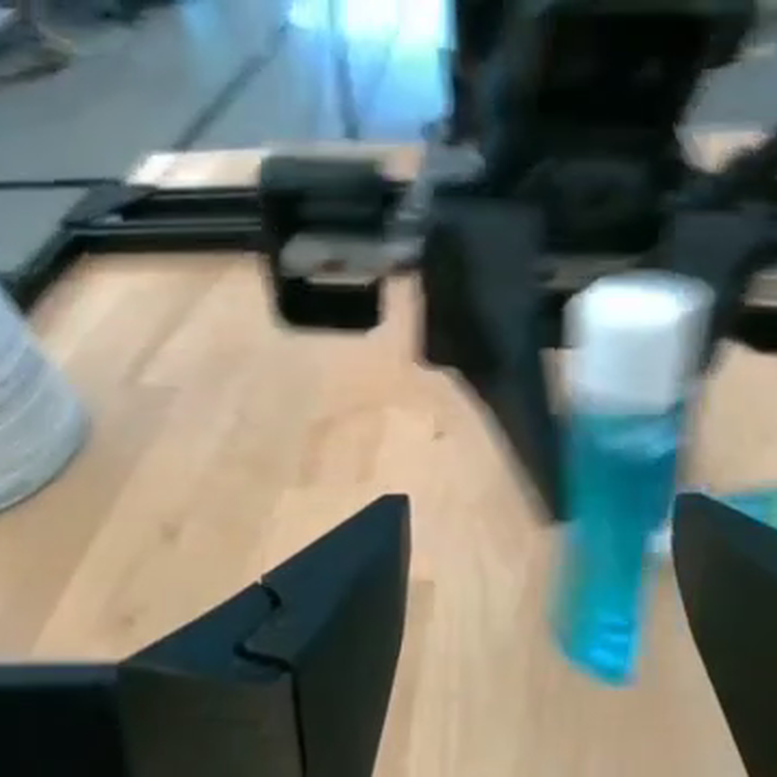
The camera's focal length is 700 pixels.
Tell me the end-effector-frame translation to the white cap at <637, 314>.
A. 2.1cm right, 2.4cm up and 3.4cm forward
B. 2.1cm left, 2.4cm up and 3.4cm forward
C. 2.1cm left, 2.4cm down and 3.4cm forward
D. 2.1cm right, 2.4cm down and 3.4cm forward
A. 2.1cm right, 2.4cm up and 3.4cm forward
